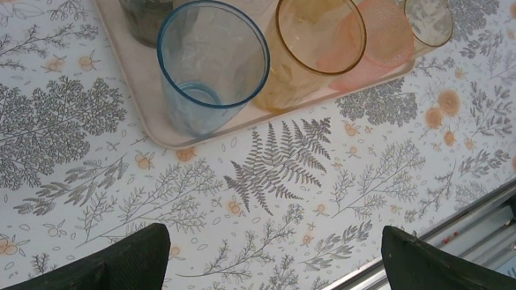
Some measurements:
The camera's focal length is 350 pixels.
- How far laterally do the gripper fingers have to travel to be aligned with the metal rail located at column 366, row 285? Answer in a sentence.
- Measured sideways from the fingers, the position of the metal rail located at column 366, row 285 is 4.6 inches to the right.
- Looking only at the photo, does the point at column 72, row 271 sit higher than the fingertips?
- No.
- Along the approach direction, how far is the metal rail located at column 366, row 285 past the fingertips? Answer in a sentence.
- Moving straight along its axis, the tool tip reaches the level of the metal rail located at column 366, row 285 after 4.2 inches.
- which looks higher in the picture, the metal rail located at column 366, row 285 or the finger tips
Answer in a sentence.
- The finger tips are higher in the picture.
